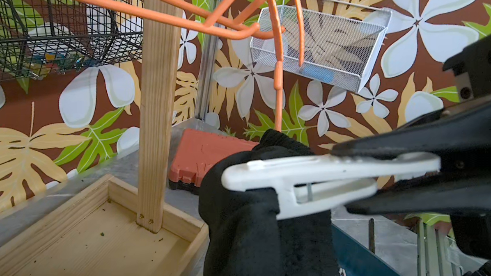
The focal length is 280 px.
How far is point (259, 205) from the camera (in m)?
0.10
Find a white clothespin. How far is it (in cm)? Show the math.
Location: (274, 173)
Opposite edges: (329, 155), (334, 208)
Apparent size = sqrt((334 - 329)^2 + (208 - 155)^2) = 53 px
Actual size: about 2.0 cm
Depth = focal length * actual size / apparent size = 280 * 2.0 / 53 = 10.6 cm
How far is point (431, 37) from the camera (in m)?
0.58
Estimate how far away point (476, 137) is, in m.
0.09
